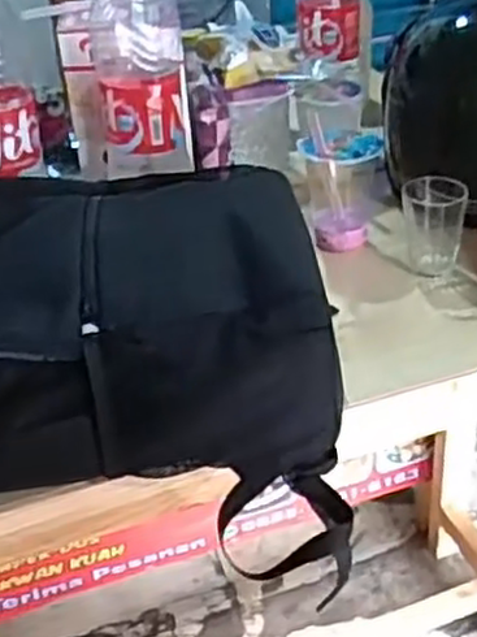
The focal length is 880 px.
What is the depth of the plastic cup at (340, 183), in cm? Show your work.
Edges: (340, 136), (340, 252)
Real span ≈ 13.1 cm
Apparent span = 252 - 136 = 116 px
Depth = focal length · real span / apparent span = 880 · 13.1 / 116 = 99.4 cm
